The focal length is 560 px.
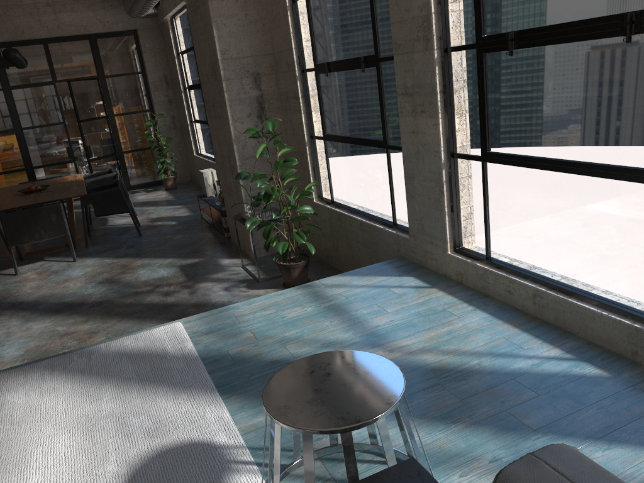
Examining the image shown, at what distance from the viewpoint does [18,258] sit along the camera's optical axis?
24.6 feet

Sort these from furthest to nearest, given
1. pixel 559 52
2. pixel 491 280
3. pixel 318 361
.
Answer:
pixel 491 280 > pixel 559 52 > pixel 318 361

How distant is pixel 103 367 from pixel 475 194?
2371 mm

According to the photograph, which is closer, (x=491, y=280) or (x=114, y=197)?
(x=491, y=280)

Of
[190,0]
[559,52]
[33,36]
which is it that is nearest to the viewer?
[559,52]

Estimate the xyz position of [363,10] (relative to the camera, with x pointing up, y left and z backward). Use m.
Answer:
(1.68, -0.30, -4.05)

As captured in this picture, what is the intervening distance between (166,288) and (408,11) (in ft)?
11.7

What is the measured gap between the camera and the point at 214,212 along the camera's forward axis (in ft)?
26.4

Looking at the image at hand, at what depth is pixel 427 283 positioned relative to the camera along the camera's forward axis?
12.0 ft

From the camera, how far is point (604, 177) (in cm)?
250

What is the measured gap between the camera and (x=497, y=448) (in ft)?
6.79

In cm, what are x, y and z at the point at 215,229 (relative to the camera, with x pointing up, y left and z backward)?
(16, 145, -760)

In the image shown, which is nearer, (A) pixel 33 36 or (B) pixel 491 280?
(B) pixel 491 280

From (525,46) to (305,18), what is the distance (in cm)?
271

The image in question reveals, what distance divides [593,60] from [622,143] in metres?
0.38

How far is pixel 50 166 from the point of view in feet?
36.1

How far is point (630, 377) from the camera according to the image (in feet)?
7.84

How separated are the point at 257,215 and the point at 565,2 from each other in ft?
11.3

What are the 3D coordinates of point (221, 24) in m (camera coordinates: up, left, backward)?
(2.13, 0.99, -5.47)

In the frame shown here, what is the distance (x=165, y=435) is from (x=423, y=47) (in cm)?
258

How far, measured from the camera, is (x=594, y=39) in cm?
239

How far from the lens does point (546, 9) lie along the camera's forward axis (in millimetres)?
2576

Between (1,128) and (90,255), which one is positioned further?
(1,128)
